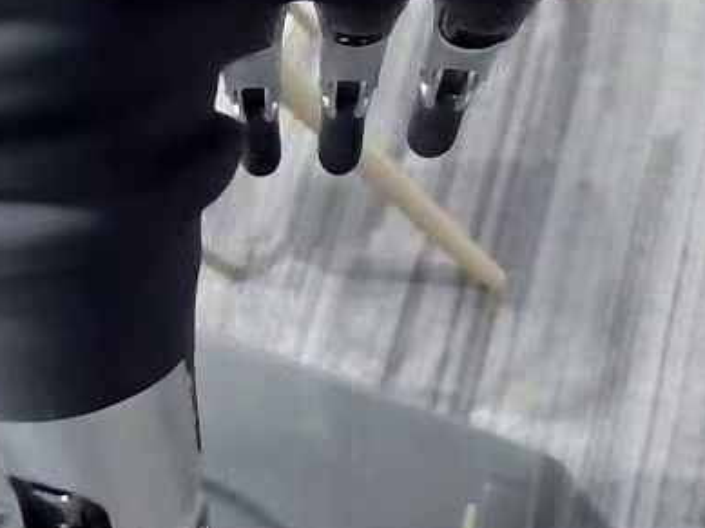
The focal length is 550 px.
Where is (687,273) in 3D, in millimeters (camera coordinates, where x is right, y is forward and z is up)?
(261, 471, -8)

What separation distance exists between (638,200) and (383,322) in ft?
0.857

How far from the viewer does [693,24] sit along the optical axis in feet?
1.789

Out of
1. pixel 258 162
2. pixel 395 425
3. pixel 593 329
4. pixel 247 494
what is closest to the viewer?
pixel 258 162

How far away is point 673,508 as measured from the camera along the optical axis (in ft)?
1.368

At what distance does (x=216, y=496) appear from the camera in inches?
7.62

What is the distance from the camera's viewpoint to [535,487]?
1.413 ft

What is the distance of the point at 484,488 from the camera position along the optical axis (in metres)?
0.368

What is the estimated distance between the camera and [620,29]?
0.584m

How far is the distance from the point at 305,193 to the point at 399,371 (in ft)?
0.989

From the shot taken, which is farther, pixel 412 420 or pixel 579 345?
pixel 579 345

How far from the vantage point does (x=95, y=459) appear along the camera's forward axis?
5.2 cm

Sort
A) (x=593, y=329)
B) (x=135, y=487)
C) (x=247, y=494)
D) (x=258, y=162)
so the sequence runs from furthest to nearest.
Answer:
(x=593, y=329)
(x=247, y=494)
(x=258, y=162)
(x=135, y=487)

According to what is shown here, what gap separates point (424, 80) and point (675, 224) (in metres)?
0.422

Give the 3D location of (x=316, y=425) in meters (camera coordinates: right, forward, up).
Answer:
(-0.016, 0.234, -0.070)

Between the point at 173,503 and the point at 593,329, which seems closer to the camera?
the point at 173,503

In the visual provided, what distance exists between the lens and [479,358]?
0.537 metres

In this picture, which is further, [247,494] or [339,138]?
[247,494]

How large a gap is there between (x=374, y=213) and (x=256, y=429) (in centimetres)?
49.1

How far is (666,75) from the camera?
541mm

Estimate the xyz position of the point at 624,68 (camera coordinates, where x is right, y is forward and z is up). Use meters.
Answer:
(0.254, 0.566, 0.185)

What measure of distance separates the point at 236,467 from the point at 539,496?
31.5 cm

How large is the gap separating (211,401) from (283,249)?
0.563 metres
